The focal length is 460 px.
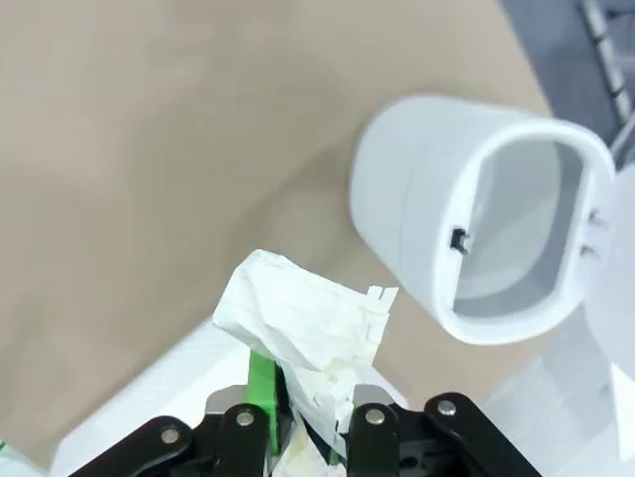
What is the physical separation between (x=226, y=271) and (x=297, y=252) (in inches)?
2.20

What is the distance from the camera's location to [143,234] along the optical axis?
0.320 m

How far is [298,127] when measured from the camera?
32.2cm

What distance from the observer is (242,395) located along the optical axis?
0.374 feet

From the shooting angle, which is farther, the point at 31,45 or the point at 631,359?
the point at 31,45

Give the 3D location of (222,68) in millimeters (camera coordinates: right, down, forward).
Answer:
(-63, -114, 293)

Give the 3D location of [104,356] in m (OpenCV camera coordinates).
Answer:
(-0.175, 0.098, 0.346)

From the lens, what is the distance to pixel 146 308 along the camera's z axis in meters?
0.341

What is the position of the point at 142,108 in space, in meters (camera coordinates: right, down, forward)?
(-0.117, -0.087, 0.287)

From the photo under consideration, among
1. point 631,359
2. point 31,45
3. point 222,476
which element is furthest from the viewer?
point 31,45

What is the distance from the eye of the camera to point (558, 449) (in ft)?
3.803

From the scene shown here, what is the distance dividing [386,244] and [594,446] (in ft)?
4.168

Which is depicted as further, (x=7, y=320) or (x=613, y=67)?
(x=613, y=67)

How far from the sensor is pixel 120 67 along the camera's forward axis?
0.896 ft

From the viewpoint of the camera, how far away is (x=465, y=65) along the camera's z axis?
0.337 metres

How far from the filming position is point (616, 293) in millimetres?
232

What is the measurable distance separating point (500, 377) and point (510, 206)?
0.239 metres

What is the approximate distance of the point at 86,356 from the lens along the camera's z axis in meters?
0.342

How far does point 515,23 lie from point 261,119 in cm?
134.1

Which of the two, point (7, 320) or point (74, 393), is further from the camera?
point (74, 393)

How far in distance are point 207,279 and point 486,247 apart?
22.0 centimetres

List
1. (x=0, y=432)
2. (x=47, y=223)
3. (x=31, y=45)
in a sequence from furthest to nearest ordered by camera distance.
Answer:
(x=0, y=432) > (x=47, y=223) > (x=31, y=45)

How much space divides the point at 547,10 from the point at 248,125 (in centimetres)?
146.9
